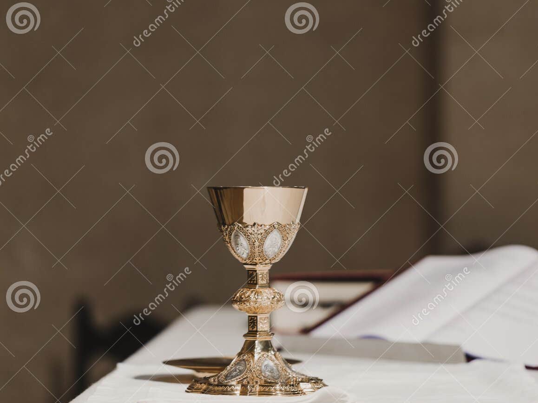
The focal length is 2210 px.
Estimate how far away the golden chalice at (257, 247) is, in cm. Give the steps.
Opposite edges: (255, 187), (255, 396)
Real span ≈ 22.7 cm
Span in pixels = 396 - 187 = 209 px
Depth = focal length * real span / span in pixels = 2210 * 22.7 / 209 = 240.0 cm
